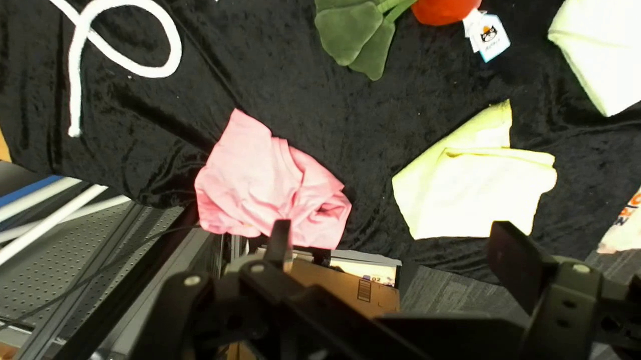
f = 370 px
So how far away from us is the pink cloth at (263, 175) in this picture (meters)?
0.540 m
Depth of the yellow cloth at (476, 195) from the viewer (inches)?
19.9 in
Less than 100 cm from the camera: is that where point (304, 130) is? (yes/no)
yes
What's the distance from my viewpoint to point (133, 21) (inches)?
19.3 in
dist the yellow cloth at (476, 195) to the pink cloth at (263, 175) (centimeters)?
30.2 cm
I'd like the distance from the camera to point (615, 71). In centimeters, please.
40.1 cm
